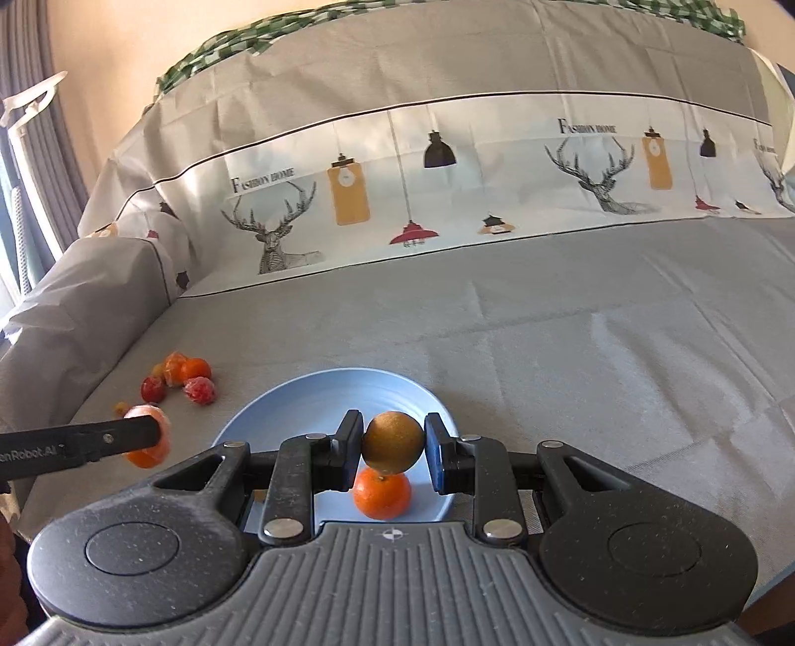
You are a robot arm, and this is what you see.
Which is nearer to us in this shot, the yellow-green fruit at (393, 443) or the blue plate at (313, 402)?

yellow-green fruit

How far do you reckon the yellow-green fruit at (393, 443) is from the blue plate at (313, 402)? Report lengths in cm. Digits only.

21.5

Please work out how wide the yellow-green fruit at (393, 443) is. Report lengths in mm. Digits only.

20

